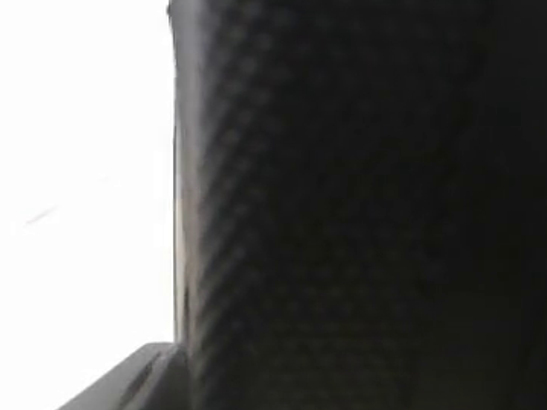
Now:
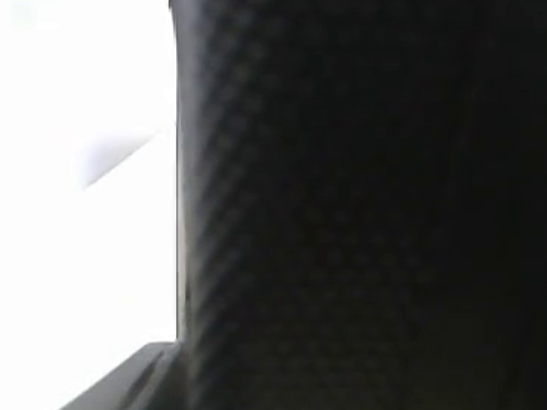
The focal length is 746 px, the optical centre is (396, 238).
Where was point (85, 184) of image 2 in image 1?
hidden
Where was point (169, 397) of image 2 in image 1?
on the gripper
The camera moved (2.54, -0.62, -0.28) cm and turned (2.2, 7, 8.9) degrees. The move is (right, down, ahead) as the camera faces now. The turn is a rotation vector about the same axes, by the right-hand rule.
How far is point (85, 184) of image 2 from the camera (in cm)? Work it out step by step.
Match in image 1: hidden, so can't triangulate
Depth ≈ 48.3 cm
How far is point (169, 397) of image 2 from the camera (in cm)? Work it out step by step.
Match in image 1: it moves with the camera, so can't triangulate
Depth ≈ 10.1 cm
